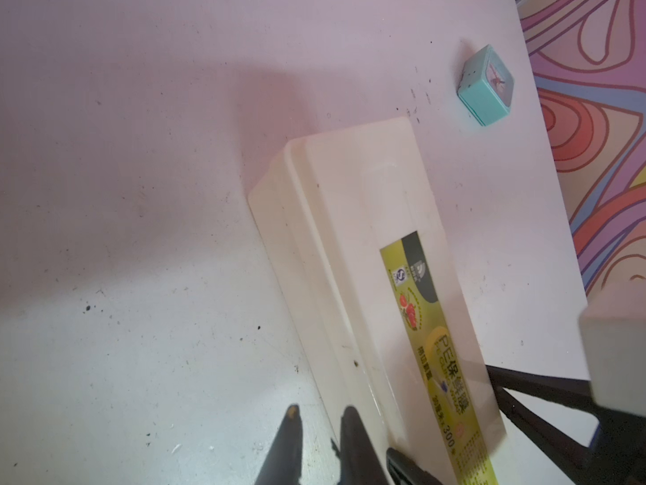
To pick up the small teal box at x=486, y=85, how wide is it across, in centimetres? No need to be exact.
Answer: About 7 centimetres across.
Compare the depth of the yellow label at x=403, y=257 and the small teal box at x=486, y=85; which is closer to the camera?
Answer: Closer: the yellow label
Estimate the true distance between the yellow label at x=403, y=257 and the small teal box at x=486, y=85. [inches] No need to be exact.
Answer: About 11 inches apart.
